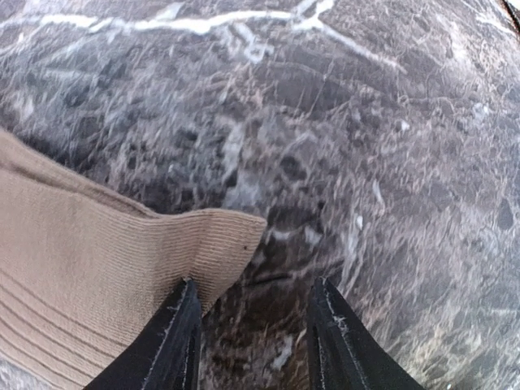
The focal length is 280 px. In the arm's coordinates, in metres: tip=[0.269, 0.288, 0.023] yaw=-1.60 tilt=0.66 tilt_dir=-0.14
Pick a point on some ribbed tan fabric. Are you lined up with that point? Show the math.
Ribbed tan fabric: at (91, 260)
Where the gripper would land if lowered vertically: (252, 282)
Gap right in the picture ≈ -0.059 m
Gap up in the picture ≈ 0.006 m
Picture right, in the arm's axes = (cos(yaw), sin(yaw)) = (cos(-1.60), sin(-1.60)) = (-0.029, -1.000)
Picture up, in the arm's axes = (-sin(yaw), cos(yaw)) = (1.000, -0.029)
Move = gap right × picture right + gap up × picture up = -0.059 × (-0.029, -1.000) + 0.006 × (1.000, -0.029) = (0.008, 0.059) m
Goal = tip + move = (0.269, 0.288) + (0.008, 0.059) = (0.277, 0.347) m
Length of the move = √(0.008² + 0.059²) = 0.060 m
Lined up (within 0.02 m)? 0.060 ≥ 0.02, so no
